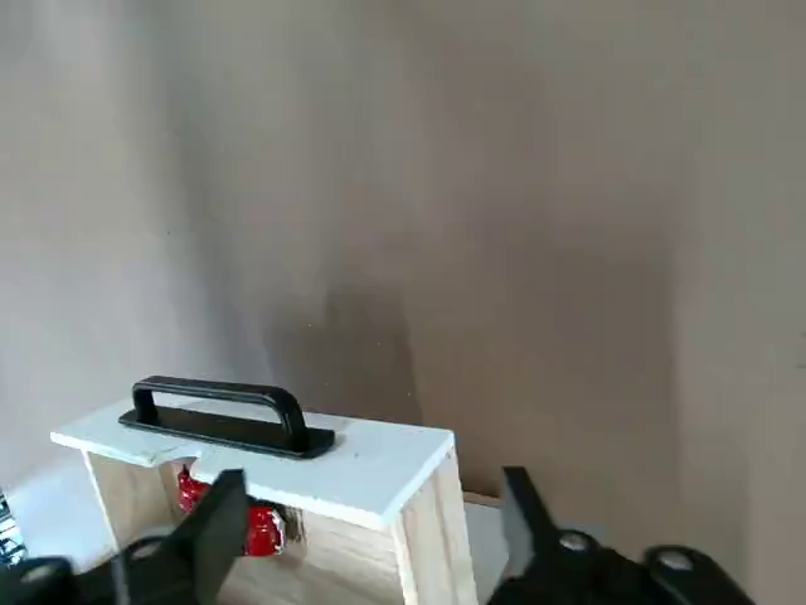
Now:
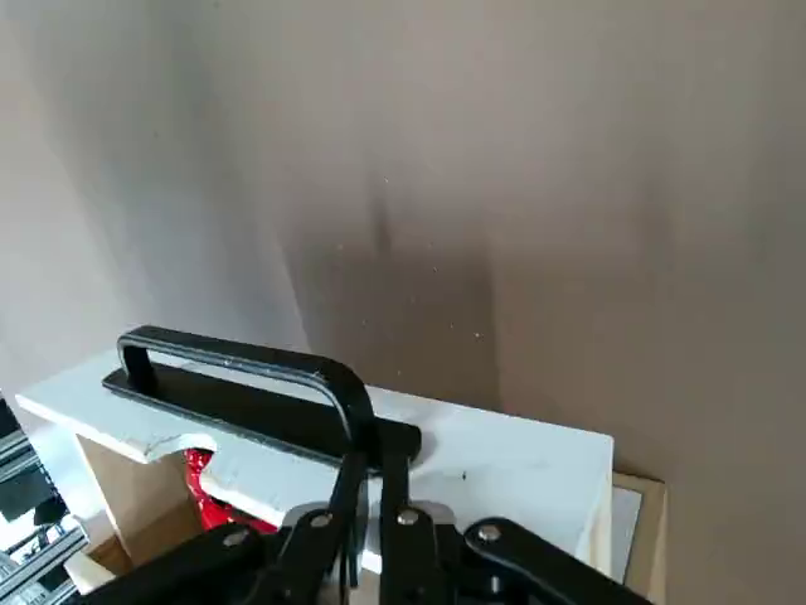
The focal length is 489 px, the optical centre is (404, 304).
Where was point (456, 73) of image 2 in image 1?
[382, 212]
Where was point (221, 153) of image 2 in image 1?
[215, 251]
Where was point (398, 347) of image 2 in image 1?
[348, 403]
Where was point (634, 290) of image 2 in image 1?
[505, 362]
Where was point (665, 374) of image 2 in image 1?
[532, 423]
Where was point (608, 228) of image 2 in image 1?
[485, 319]
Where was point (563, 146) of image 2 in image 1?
[452, 264]
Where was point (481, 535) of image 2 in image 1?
on the gripper
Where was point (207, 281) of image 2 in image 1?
[197, 349]
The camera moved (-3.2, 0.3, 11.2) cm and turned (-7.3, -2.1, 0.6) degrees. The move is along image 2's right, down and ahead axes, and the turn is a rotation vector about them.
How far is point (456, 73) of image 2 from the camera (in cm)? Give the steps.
In image 1: (382, 212)
Lens distortion: small
Without the rotation = (382, 212) rotated by (7.3, 2.1, -0.6) degrees = (398, 146)
Shift in y = 146 - 73 = 73 px
Pixels from centre = 146 - 304 = -158 px
Depth = (focal length * move down - pixels from centre * move ahead) / shift = (489 * 0.3 - (-158) * 11.2) / 73 = (146.7 - (-1769.6)) / 73 = 1916.3 / 73 = 26.3 cm
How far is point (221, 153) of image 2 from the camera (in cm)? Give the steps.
In image 1: (215, 251)
Lens distortion: small
Without the rotation = (215, 251) rotated by (7.3, 2.1, -0.6) degrees = (231, 190)
Shift in y = 190 - 153 = 37 px
Pixels from centre = 190 - 304 = -114 px
Depth = (focal length * move down - pixels from centre * move ahead) / shift = (489 * 0.3 - (-114) * 11.2) / 37 = (146.7 - (-1276.8)) / 37 = 1423.5 / 37 = 38.5 cm
